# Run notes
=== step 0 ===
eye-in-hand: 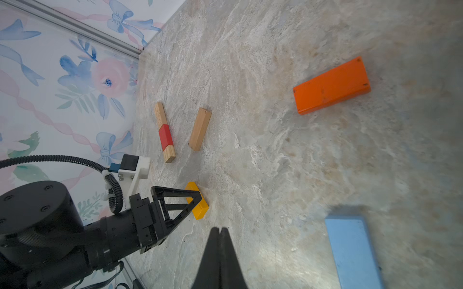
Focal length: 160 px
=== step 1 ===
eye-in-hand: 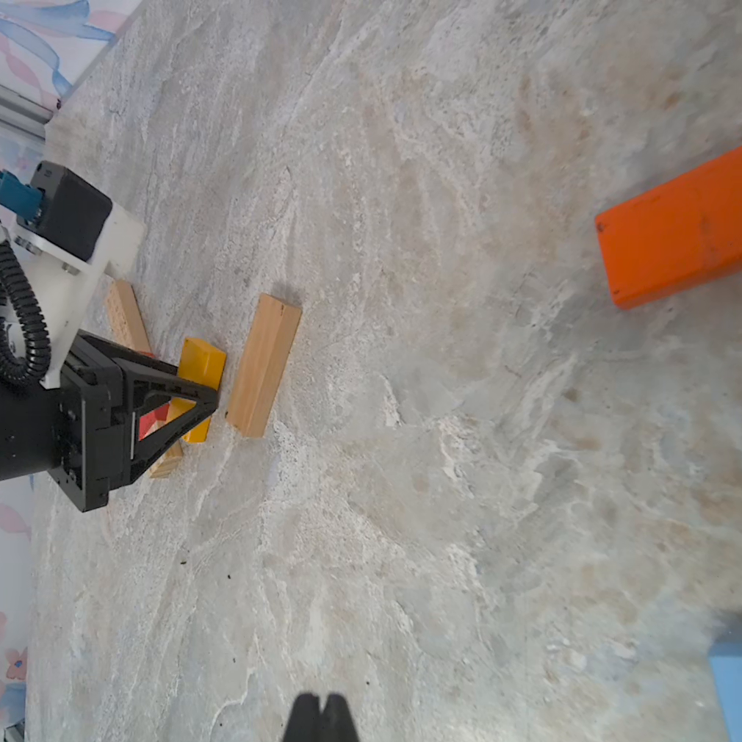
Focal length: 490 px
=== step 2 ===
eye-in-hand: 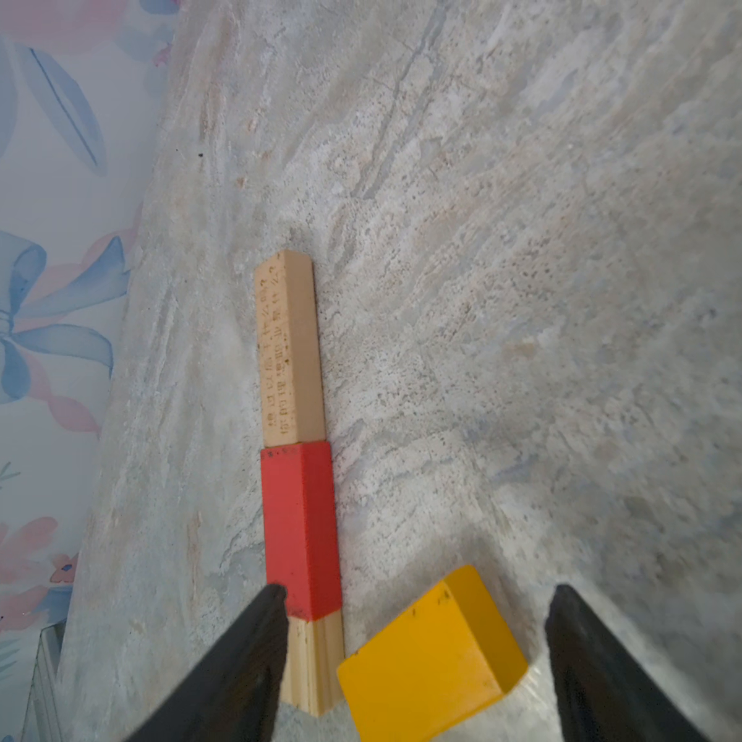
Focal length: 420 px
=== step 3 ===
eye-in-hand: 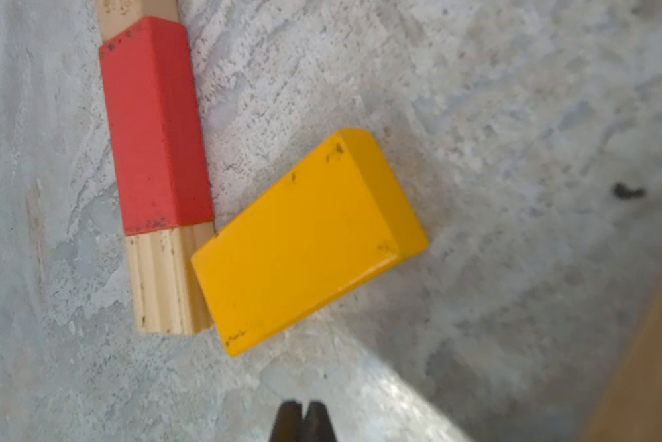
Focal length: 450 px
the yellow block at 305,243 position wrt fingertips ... Left by 0.001 m, up by 0.029 m, forward by 0.021 m
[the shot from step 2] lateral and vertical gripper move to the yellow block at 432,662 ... Right by 0.003 m, down by 0.033 m
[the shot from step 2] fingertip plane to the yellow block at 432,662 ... 0.008 m
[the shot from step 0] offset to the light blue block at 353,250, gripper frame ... Right by 0.114 m, down by 0.052 m, forward by 0.026 m
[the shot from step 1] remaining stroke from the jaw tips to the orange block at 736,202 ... 0.095 m
